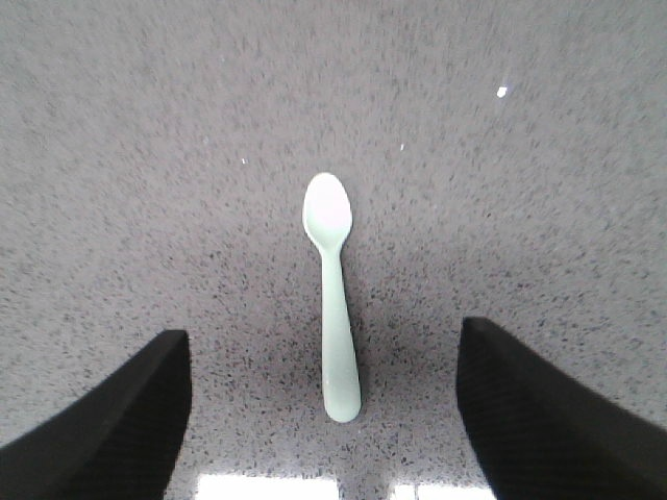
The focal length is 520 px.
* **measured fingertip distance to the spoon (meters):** 0.230
